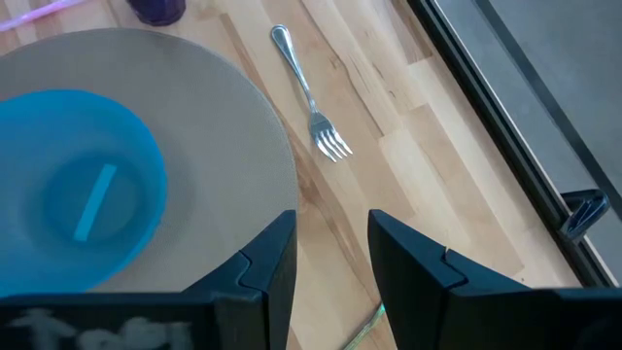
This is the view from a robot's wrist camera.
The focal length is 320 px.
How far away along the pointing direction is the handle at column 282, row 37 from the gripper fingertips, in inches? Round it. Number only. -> 13
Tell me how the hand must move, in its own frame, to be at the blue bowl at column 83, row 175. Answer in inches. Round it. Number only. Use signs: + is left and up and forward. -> [+9, -2, +8]
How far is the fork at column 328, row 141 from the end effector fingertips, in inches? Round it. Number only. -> 10
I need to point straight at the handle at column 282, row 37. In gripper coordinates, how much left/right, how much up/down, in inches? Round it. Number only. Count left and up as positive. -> [+2, +3]
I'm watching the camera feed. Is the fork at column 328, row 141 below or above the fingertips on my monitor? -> above
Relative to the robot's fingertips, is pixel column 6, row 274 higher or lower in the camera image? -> lower
